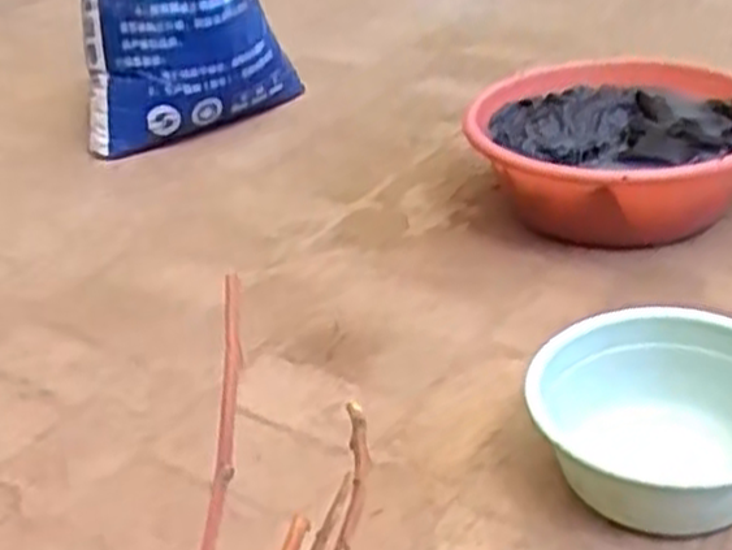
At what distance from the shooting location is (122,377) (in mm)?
1236

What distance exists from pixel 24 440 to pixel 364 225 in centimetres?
58.7

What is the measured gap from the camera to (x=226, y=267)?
58.26 inches

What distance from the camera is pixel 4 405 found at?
3.891ft

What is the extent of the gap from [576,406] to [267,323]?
1.526 feet

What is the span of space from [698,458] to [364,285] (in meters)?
0.54

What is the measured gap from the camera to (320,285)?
52.80 inches

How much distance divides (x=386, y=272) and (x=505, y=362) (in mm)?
253

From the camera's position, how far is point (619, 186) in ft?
4.07

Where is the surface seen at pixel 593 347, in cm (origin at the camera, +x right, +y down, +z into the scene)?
(23.8, 7.6, 100.6)

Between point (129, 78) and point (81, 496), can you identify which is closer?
point (81, 496)

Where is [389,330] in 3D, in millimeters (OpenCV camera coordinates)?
(30, 72, 1242)

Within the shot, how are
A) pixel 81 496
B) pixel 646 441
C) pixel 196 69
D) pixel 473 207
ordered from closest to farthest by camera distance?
pixel 646 441, pixel 81 496, pixel 473 207, pixel 196 69

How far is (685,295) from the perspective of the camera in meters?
1.23

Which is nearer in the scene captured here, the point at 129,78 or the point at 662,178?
the point at 662,178

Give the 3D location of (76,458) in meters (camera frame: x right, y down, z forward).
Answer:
(-0.339, 0.214, 1.127)

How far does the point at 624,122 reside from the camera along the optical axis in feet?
4.66

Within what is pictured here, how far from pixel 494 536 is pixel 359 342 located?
1.183 feet

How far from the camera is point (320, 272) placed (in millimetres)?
1385

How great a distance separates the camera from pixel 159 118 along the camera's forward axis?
1.75 m

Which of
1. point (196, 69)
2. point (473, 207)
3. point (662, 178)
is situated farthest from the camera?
point (196, 69)

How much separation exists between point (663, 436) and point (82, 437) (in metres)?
0.68
